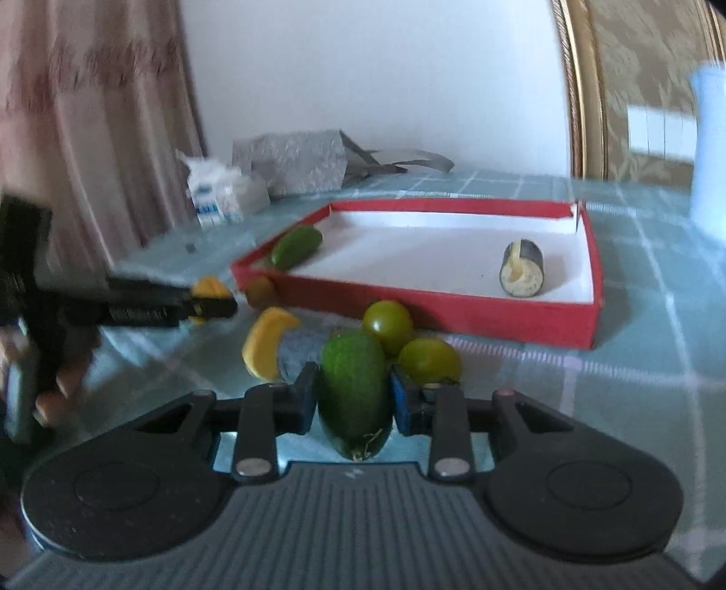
Suppose the wrist-camera picture is spun 180 degrees. Of the large green fruit at (354,404) or the green cucumber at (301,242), which ends up closer to the image's bottom?
A) the large green fruit
B) the green cucumber
=> B
If the two were slid sideways, each keeping its distance from the camera, until they overlapped in the picture, which of the green cucumber or the large green fruit at (354,404) would be partly hidden?
A) the green cucumber
B) the large green fruit
=> A
Comparing closeness to the camera, which of these claims is accurate: the large green fruit at (354,404) is nearer or the green cucumber is nearer?
A) the large green fruit is nearer
B) the green cucumber is nearer
=> A
